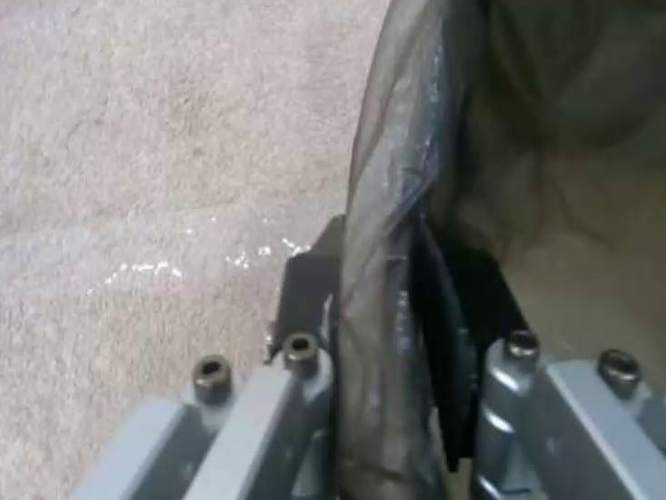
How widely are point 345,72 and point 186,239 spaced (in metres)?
0.178

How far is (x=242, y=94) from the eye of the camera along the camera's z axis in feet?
1.220

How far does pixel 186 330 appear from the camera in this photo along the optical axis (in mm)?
295

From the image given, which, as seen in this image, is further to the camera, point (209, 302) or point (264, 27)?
point (264, 27)

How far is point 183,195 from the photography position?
1.086ft

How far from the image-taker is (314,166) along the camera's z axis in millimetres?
355

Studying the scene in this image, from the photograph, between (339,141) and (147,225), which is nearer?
(147,225)

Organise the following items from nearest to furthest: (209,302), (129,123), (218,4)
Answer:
(209,302)
(129,123)
(218,4)

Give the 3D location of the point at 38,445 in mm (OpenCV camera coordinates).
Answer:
(-176, 87, 260)

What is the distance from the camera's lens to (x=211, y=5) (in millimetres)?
406

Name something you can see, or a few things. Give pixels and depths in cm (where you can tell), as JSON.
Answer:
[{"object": "floor", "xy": [73, 146], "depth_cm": 33.9}, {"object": "trash can", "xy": [618, 100]}]

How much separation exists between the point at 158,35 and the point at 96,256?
0.167 meters

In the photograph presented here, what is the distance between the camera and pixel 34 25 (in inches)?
15.00

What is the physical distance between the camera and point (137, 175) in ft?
1.099

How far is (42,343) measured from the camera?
0.282m

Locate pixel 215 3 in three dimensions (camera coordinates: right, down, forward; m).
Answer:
(-0.108, -0.171, 0.408)

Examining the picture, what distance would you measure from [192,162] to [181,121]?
0.108ft

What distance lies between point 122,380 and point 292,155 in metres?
0.174
